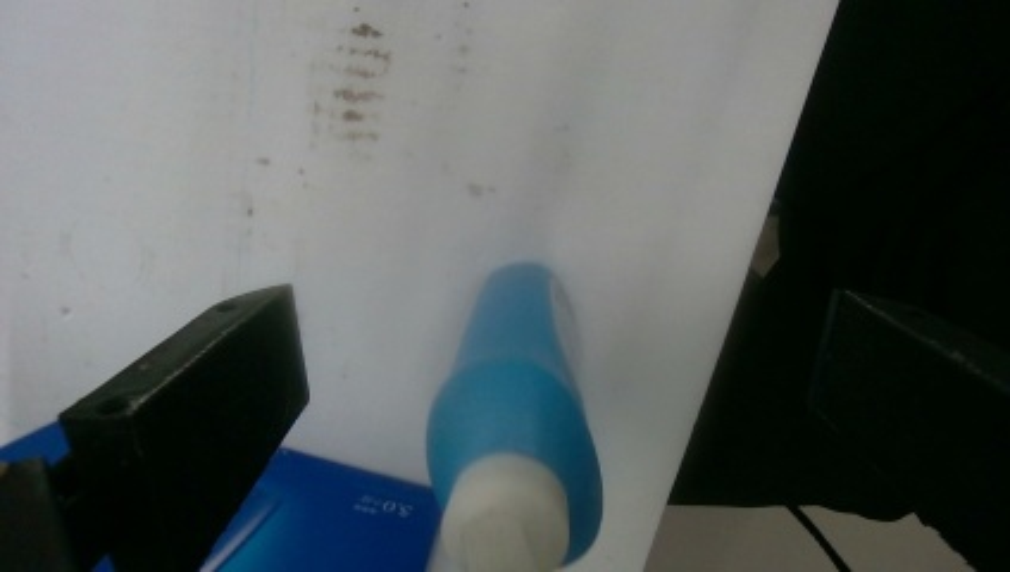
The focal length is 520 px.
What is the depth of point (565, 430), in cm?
14.9
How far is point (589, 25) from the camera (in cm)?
27.1
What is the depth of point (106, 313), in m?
0.33
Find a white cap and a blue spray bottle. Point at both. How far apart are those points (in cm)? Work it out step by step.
White cap: at (506, 511), depth ≈ 12.4 cm
Blue spray bottle: at (513, 465), depth ≈ 13.3 cm
Offset across the image ≈ 0.8 cm
Depth offset = 13.3 - 12.4 = 0.9 cm
Total distance = sqrt(offset across the image^2 + depth offset^2) = sqrt(0.8^2 + 0.9^2) = 1.2 cm
